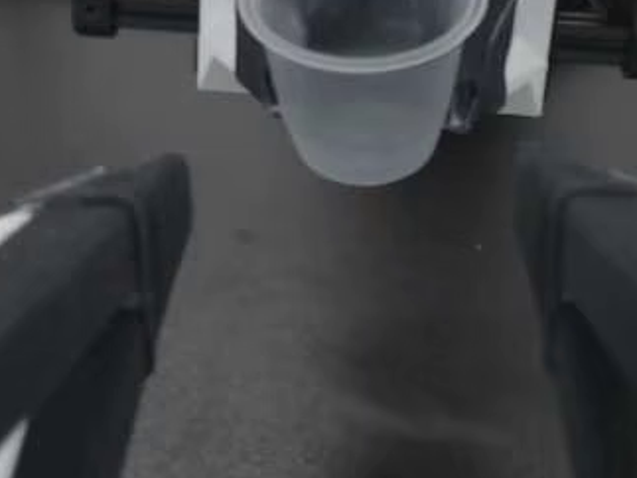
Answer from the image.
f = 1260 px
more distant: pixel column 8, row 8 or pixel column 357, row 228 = pixel column 8, row 8
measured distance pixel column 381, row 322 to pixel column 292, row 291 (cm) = 4
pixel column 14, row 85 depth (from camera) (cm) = 61
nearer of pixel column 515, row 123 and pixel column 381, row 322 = pixel column 381, row 322
